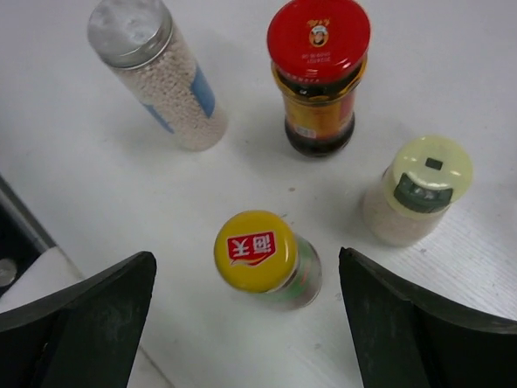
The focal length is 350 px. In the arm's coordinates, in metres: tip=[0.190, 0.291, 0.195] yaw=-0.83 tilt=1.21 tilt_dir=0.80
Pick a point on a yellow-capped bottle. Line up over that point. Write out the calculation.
Yellow-capped bottle: pixel (259, 256)
Spot straight below the gripper: (246, 256)
Offset right in the image ~ 0.010 m
Offset up in the image ~ -0.004 m
Image right, in the arm's axes = (cos(yaw), sin(yaw)) = (cos(-0.83), sin(-0.83)) = (0.675, -0.738)
Image up, in the arm's axes = (-sin(yaw), cos(yaw)) = (0.738, 0.675)
Move = offset right * image right + offset up * image up = 0.010 * (0.675, -0.738) + (-0.004) * (0.738, 0.675) = (0.004, -0.010) m
Target = tip + move = (0.190, 0.291) + (0.004, -0.010) = (0.194, 0.281) m
Length of the move = sqrt(0.004**2 + (-0.010)**2) = 0.011 m
Lined up already (within 0.02 m)? 0.011 < 0.02, so yes
